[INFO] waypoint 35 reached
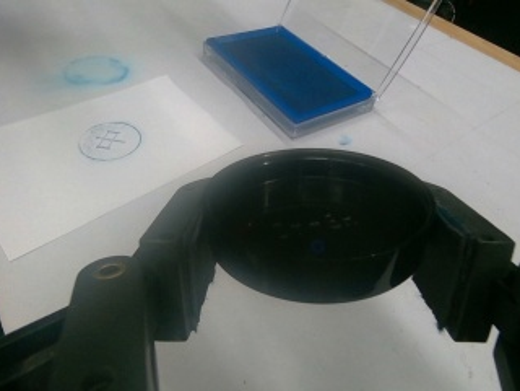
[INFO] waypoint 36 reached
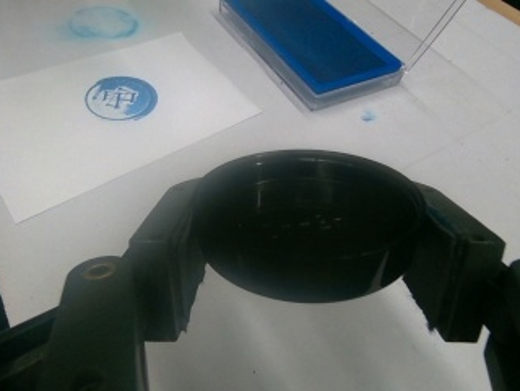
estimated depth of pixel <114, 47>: 25.4cm
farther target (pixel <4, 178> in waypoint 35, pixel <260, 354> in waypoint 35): pixel <4, 178> in waypoint 35
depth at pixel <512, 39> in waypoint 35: 150.2cm
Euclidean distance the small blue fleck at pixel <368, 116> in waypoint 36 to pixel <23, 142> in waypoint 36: 21.2cm
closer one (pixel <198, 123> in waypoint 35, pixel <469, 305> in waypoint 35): pixel <469, 305> in waypoint 35
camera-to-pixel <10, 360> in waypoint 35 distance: 5.9cm
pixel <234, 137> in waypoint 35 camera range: 25.7cm
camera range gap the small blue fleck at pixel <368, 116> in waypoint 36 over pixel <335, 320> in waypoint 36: 8.8cm
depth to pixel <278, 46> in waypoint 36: 25.7cm
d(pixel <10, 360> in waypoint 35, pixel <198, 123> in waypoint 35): 22.0cm
